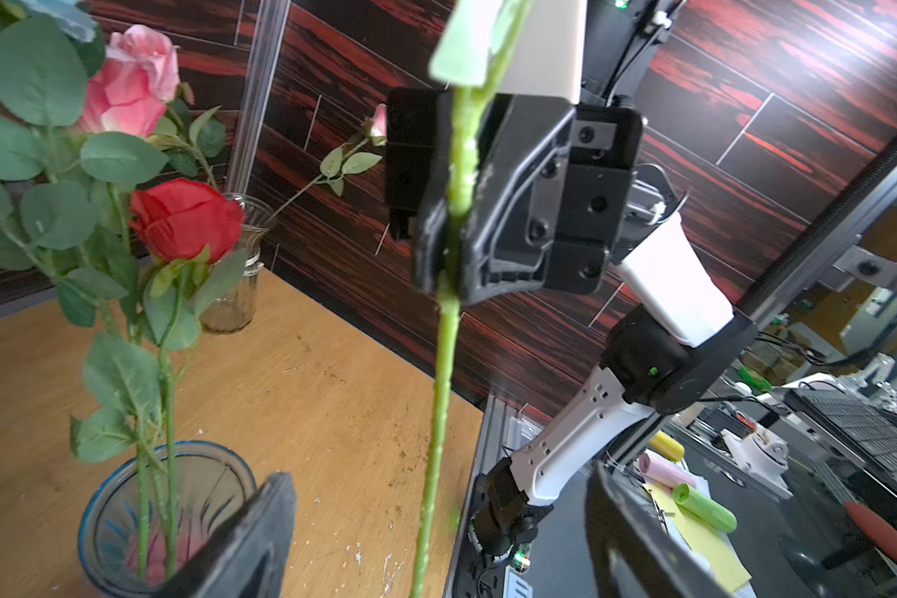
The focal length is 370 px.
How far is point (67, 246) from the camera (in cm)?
20.4
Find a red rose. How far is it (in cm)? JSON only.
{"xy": [186, 218], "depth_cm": 25.6}
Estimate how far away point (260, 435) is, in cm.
54.4
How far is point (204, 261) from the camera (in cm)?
27.3
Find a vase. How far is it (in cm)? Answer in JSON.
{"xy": [216, 481], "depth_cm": 29.5}
